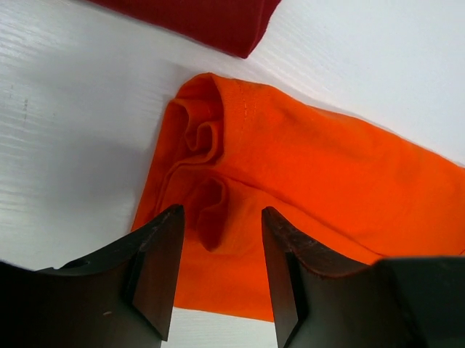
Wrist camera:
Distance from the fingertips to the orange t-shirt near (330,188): 10 cm.
